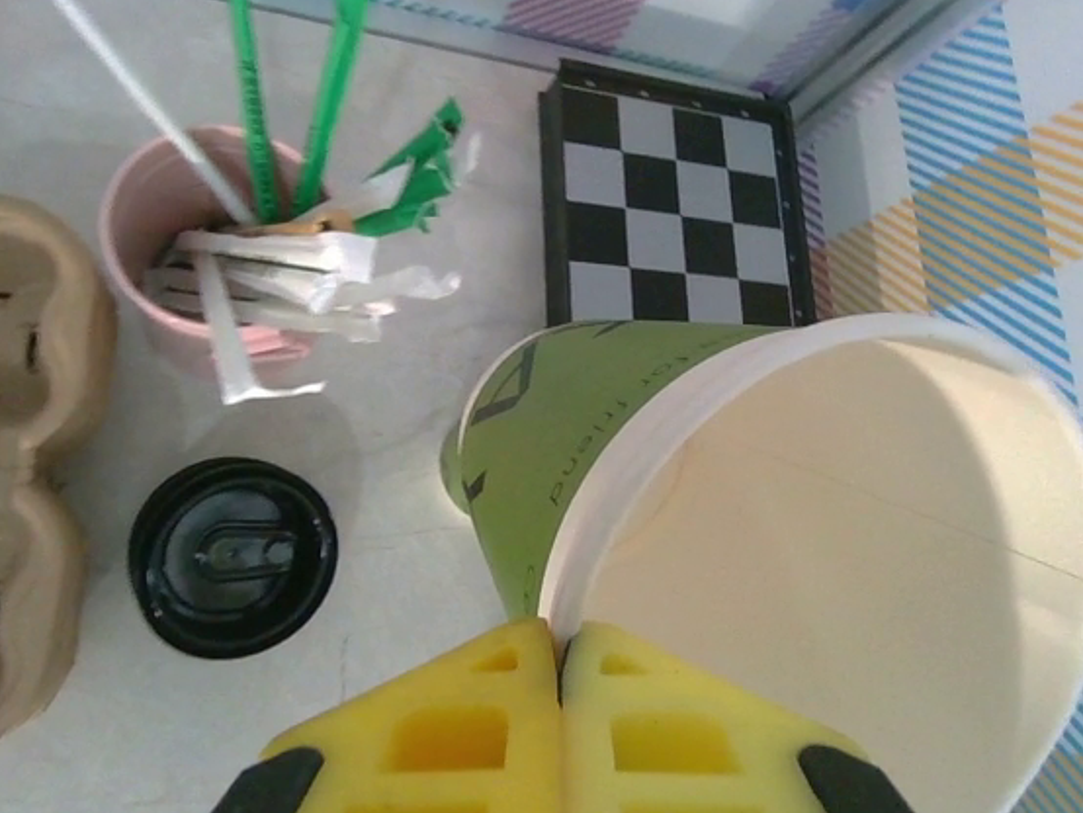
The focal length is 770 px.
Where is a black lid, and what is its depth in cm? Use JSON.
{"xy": [231, 540], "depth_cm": 36.2}
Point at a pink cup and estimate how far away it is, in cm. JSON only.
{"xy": [157, 198], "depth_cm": 35.1}
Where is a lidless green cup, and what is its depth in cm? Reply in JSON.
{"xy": [849, 511], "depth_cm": 14.9}
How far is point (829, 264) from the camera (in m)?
0.61
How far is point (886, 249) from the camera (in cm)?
55.6
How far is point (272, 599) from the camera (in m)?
0.37
